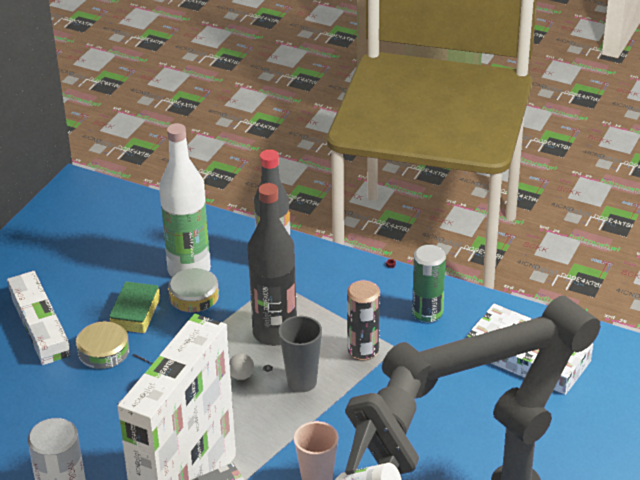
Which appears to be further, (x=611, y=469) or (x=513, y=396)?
(x=611, y=469)

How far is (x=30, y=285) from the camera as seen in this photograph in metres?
2.67

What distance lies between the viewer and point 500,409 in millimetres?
2216

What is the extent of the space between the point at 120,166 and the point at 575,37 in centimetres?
150.7

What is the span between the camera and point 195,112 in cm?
456.3

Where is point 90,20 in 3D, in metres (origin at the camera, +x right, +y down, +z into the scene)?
(-0.737, -0.705, 4.975)

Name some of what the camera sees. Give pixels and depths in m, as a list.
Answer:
- sponge (135, 306): 2.632 m

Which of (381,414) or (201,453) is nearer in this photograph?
(381,414)

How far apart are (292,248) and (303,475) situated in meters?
0.38

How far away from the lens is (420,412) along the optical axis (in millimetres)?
2470

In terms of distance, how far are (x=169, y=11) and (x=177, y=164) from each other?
2.51 metres

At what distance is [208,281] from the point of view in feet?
8.77

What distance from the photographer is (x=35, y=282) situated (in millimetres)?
2671

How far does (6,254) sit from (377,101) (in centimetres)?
126.4

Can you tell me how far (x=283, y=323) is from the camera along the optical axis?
2.46 m

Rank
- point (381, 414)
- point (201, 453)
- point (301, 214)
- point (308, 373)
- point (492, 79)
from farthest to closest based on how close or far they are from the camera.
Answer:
point (301, 214)
point (492, 79)
point (308, 373)
point (201, 453)
point (381, 414)

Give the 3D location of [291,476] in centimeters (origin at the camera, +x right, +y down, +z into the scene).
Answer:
(-4.4, 36.2, 236.9)

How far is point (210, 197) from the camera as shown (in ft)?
13.93
